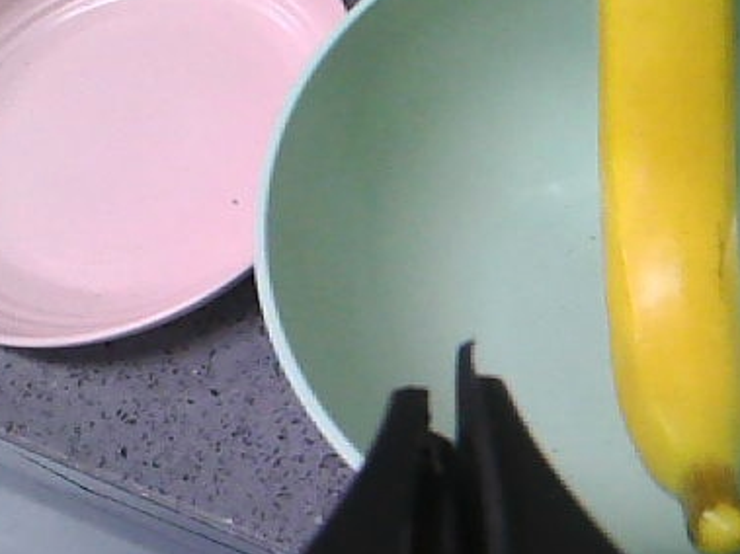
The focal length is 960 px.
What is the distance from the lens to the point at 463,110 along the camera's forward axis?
12.33 inches

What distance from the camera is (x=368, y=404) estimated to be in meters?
0.249

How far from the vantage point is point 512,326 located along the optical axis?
1.022ft

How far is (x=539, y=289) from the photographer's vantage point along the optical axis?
31.7 cm

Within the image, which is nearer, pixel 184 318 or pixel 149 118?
pixel 184 318

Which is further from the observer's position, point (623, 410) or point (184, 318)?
point (184, 318)

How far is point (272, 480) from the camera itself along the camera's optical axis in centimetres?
32.2

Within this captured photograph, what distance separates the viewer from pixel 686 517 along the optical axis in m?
0.243

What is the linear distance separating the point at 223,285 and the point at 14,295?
3.40 inches

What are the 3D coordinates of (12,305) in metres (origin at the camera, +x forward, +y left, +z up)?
(0.357, 0.127, -0.009)

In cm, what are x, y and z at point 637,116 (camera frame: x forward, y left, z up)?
(26.7, -7.6, 4.6)

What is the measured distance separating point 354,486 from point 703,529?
168mm

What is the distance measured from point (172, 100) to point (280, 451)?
0.155 metres

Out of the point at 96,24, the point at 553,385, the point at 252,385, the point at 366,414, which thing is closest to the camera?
the point at 366,414

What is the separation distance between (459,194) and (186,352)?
113 mm

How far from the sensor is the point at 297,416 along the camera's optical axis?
331 mm

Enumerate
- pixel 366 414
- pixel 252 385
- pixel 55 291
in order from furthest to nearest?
pixel 55 291 > pixel 252 385 > pixel 366 414

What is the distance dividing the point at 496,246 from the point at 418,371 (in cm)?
5.7

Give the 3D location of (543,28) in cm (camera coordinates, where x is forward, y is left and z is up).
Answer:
(30.6, -5.7, 8.1)

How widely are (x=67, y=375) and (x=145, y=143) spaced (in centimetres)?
9.6

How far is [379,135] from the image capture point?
29.6 centimetres

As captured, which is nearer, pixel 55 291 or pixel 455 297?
pixel 455 297

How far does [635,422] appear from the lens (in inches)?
10.48
